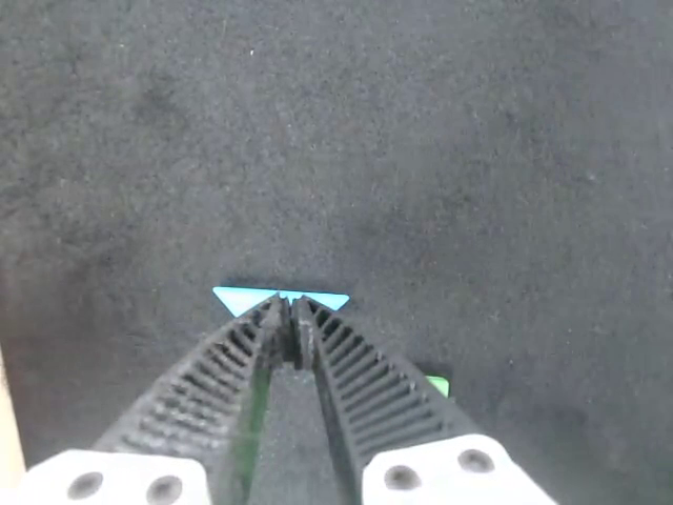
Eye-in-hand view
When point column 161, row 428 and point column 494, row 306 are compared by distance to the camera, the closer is point column 161, row 428.
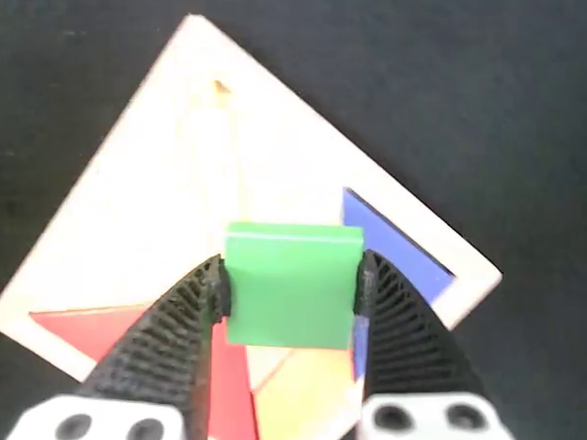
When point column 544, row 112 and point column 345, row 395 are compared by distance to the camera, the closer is point column 544, row 112.
